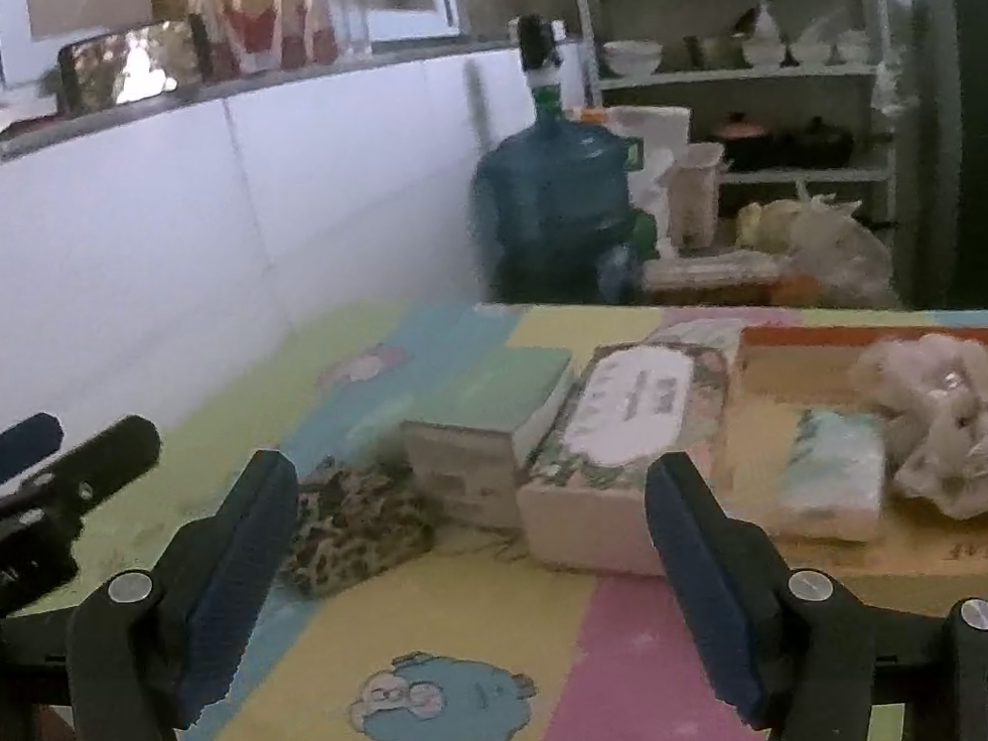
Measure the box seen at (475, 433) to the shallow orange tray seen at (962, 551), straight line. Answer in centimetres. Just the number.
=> 25.5
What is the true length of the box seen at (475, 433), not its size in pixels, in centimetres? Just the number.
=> 10.3
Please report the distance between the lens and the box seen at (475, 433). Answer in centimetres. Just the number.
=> 29.6
